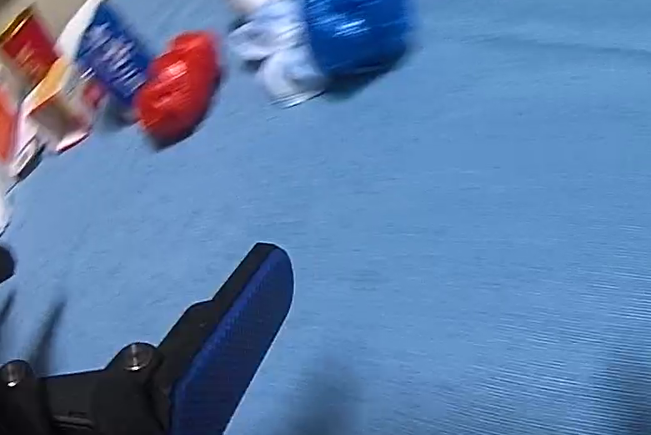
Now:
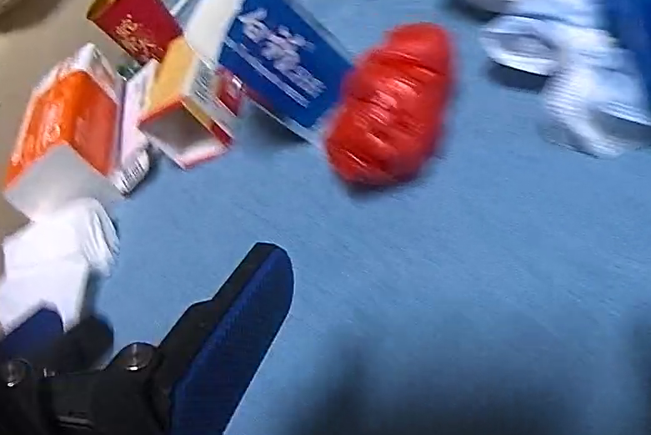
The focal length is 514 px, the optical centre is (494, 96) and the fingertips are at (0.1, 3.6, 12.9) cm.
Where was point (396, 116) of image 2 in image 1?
[174, 90]
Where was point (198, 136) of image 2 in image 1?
[70, 128]
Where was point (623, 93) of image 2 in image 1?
[300, 60]
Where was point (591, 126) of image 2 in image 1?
[288, 85]
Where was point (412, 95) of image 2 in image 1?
[184, 76]
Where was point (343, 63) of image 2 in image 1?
[150, 60]
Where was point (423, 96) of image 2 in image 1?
[192, 76]
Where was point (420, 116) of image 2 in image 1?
[191, 89]
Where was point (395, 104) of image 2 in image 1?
[173, 82]
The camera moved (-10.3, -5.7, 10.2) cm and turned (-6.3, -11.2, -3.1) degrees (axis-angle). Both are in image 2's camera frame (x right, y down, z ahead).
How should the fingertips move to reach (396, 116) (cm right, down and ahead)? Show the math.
In image 1: (174, 90)
Lens distortion: too large to triangulate
Estimated depth ≈ 20.7 cm
Right of the camera = (x - centre x) × depth / focal length = (396 - 494) × 20.7 / 514 = -3.9 cm
Down from the camera = (y - centre y) × depth / focal length = (116 - 96) × 20.7 / 514 = 0.8 cm
Offset = (right, down, depth) - fingertips = (-3.9, 0.8, 20.7) - (0.1, 3.6, 12.9) = (-4.0, -2.8, 7.8) cm
Is that point where the fingertips would close? no
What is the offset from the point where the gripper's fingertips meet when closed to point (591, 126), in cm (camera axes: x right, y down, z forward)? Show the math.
In image 1: (288, 85)
Lens distortion: too large to triangulate
Estimated depth ≈ 20.4 cm
Right of the camera = (x - centre x) × depth / focal length = (591 - 494) × 20.4 / 514 = 3.8 cm
Down from the camera = (y - centre y) × depth / focal length = (126 - 96) × 20.4 / 514 = 1.2 cm
Offset = (right, down, depth) - fingertips = (3.8, 1.2, 20.4) - (0.1, 3.6, 12.9) = (3.7, -2.4, 7.5) cm
Is that point where the fingertips would close? no
